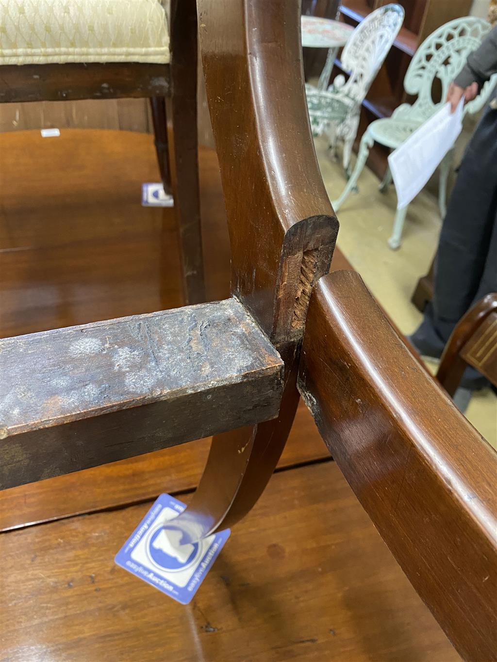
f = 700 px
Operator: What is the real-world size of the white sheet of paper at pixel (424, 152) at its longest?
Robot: Estimated 0.28 meters.
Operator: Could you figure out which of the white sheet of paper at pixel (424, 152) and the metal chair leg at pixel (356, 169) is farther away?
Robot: The metal chair leg sits farther back.
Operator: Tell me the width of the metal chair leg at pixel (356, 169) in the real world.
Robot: About 0.03 meters.
